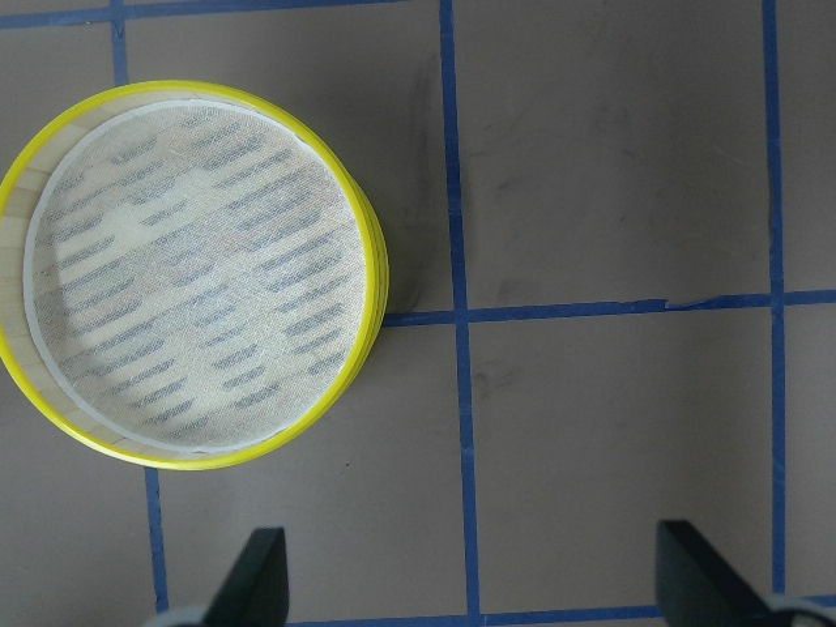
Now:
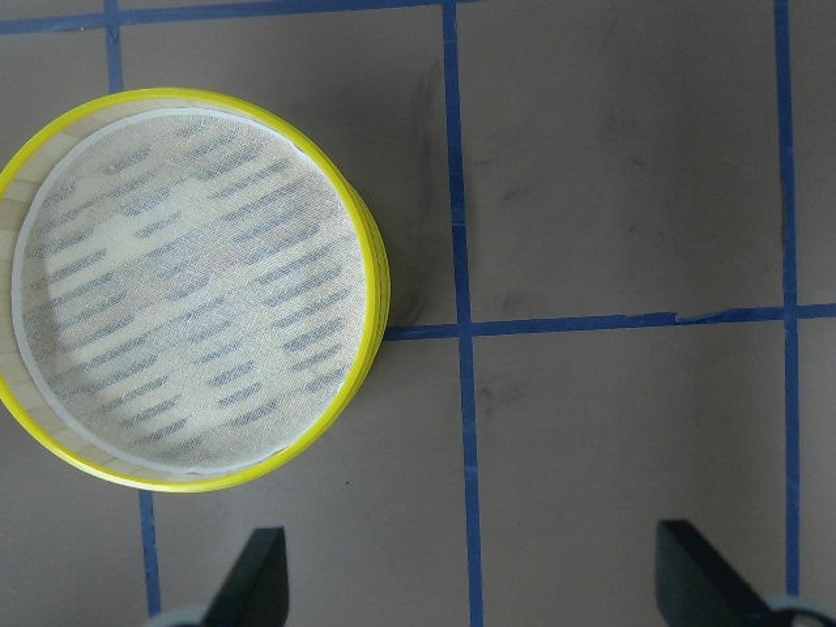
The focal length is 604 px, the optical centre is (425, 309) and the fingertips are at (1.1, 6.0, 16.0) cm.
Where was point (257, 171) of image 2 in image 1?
[260, 161]
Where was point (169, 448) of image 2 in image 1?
[176, 429]
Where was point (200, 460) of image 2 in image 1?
[206, 440]
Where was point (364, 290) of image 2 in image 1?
[363, 275]
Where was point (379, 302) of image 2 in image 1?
[378, 288]
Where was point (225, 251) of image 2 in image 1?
[228, 238]
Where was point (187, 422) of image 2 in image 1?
[193, 403]
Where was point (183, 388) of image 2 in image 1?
[189, 371]
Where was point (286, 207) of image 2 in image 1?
[287, 195]
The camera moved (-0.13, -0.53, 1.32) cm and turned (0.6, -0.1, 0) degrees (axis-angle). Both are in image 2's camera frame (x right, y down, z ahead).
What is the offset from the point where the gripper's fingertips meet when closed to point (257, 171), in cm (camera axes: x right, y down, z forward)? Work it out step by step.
Match in image 1: (260, 161)
Lens distortion: small
Without the rotation = (260, 161) rotated by (-0.6, 0.1, 0) degrees = (262, 168)
Shift in x = 262 - 257 = 5 px, too small to triangulate
Depth ≈ 34.9 cm
Right of the camera = (x - centre x) · depth / focal length = (257 - 425) · 34.9 / 604 = -9.7 cm
Down from the camera = (y - centre y) · depth / focal length = (171 - 309) · 34.9 / 604 = -8.0 cm
Offset = (right, down, depth) - fingertips = (-9.7, -8.0, 34.9) - (1.1, 6.0, 16.0) = (-10.8, -14.0, 18.9) cm
Between the fingers? no
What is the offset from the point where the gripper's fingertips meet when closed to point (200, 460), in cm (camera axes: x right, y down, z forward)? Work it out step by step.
Match in image 1: (206, 440)
Lens distortion: small, but there's too little parallax to triangulate reliably
Depth ≈ 35.6 cm
Right of the camera = (x - centre x) · depth / focal length = (200 - 425) · 35.6 / 604 = -13.3 cm
Down from the camera = (y - centre y) · depth / focal length = (460 - 309) · 35.6 / 604 = 8.9 cm
Offset = (right, down, depth) - fingertips = (-13.3, 8.9, 35.6) - (1.1, 6.0, 16.0) = (-14.4, 2.9, 19.6) cm
Between the fingers? no
